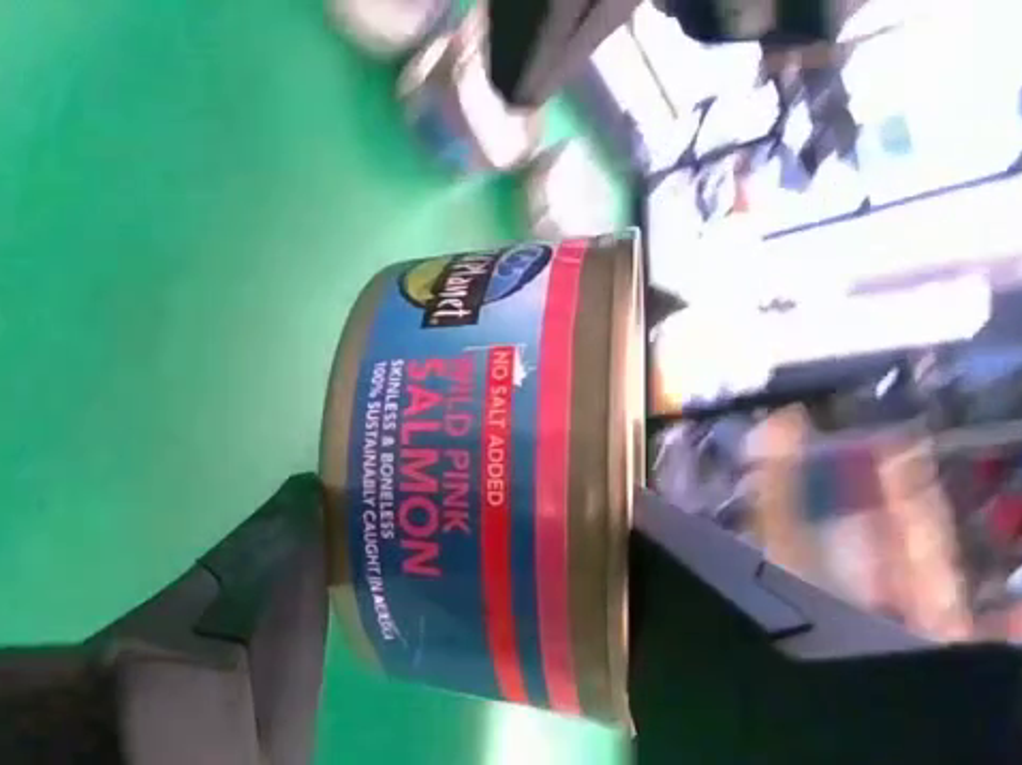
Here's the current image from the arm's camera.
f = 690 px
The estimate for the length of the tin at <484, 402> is 6.6 cm.
